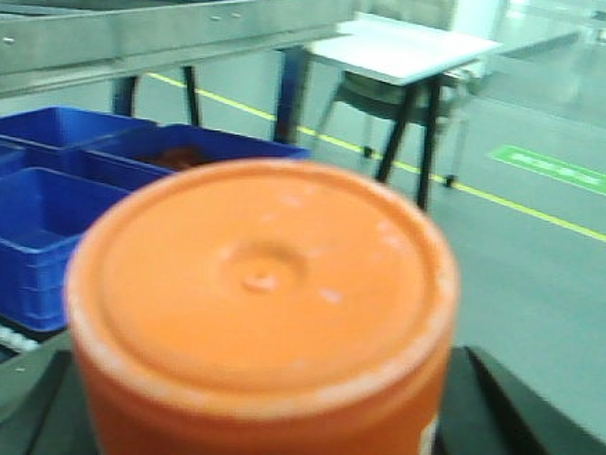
What's the range from the camera to the spot at (94, 239), in cm? Digits only. 8.9
Work out how far the spot at (210, 343) is from the camera's viewpoint. In cm, please. Digits only. 7.4
Depth to the spot at (601, 219), please. In cm, please. Digits only. 257.0
Distance from camera to the orange capacitor at (260, 300): does it exceed 10 cm? Return a boolean. false
camera distance: the spot at (142, 146) less than the spot at (487, 444)? Return a boolean. false
Camera distance of the spot at (230, 136), in cm? Digits only. 171.7
Taking depth into account, what's the distance between the spot at (601, 219) and the orange capacitor at (260, 300), in cm? Digits only. 271.2
Find the real distance, not the image one, between the spot at (182, 39) and the spot at (487, 444). In cm, please. Digits only. 109.0
